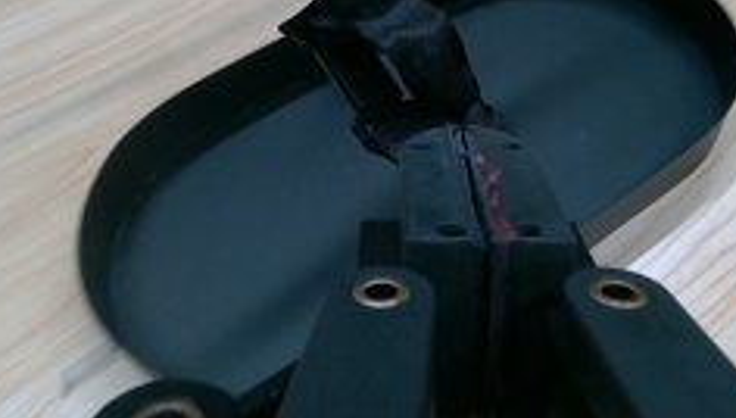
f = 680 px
How far back from the lens is the point at (35, 307) (cm)? Just the number.
27.4
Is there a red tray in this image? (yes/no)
No.
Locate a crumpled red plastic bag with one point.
Crumpled red plastic bag not visible.
What depth does the camera see the black oval tray @ (201, 288) at (cm)? Just the number.
26.8
